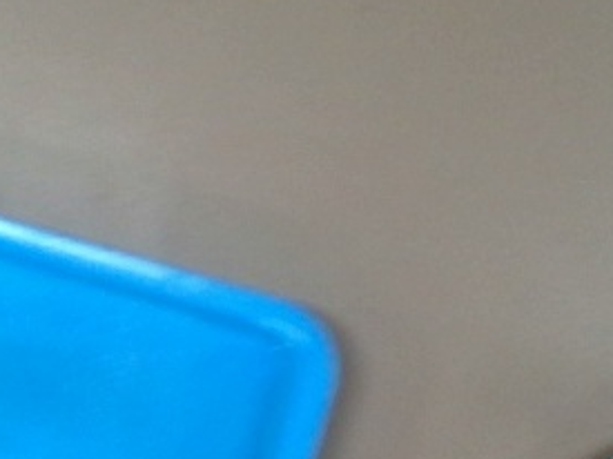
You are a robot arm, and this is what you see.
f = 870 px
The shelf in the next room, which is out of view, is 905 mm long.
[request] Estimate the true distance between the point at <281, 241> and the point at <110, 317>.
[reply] 4 inches
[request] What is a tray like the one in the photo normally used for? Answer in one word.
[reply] Carrying
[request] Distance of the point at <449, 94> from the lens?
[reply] 18 inches
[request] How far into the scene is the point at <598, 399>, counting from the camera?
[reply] 17 inches
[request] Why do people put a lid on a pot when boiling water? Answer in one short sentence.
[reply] A lid keeps the heat in so the water boils faster.
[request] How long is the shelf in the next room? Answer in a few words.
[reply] 905 mm
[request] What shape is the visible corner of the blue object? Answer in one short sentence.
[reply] The corner is rounded.
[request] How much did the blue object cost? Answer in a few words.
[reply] Can't tell from the photo.
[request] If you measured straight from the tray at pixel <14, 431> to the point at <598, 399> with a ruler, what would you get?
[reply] 12 inches
